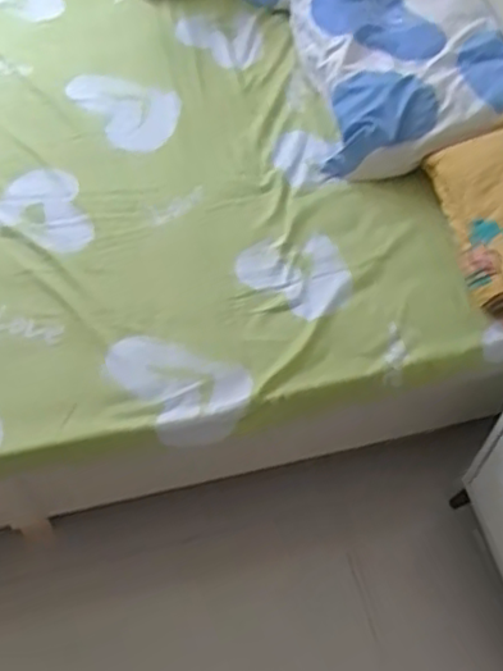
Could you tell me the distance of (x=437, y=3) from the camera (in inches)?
55.33

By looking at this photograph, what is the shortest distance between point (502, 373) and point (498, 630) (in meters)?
0.48

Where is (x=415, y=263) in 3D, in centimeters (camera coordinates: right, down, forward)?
(26.1, -11.5, 123.4)

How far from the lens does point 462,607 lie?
54.98 inches

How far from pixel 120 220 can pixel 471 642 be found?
0.95 m

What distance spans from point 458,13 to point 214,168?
0.54 metres

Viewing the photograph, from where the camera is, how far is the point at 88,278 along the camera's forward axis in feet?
4.02

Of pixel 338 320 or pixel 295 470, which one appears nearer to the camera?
pixel 338 320

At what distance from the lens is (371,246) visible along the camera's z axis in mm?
1260

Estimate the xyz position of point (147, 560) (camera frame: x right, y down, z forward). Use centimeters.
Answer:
(-18.7, 40.6, 142.8)

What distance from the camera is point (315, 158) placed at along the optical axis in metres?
1.34

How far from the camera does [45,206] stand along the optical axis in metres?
1.26

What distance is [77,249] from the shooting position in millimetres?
1261

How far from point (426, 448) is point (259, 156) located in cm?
59.7

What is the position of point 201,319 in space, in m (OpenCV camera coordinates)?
(-0.076, -0.025, 1.198)

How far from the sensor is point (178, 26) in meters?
1.50

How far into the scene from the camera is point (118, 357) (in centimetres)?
114.3

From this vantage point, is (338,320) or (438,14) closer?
(338,320)

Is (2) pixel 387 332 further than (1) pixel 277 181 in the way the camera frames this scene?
No

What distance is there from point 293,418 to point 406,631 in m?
0.54

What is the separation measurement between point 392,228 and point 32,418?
24.99 inches
